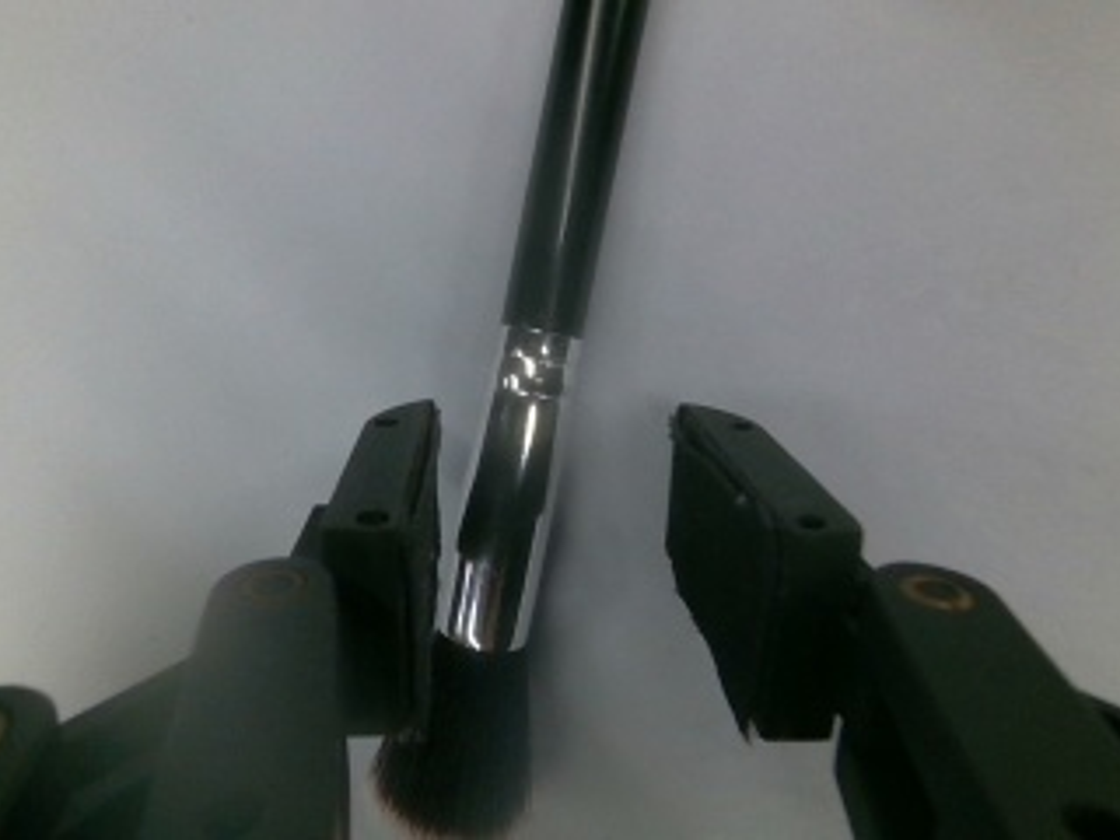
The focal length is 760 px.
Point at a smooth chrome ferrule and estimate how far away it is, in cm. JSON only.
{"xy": [488, 600], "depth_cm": 9.3}
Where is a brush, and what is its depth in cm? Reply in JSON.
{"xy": [449, 768], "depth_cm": 9.2}
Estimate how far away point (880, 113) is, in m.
0.11
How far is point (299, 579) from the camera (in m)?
0.07
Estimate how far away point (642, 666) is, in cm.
12.0
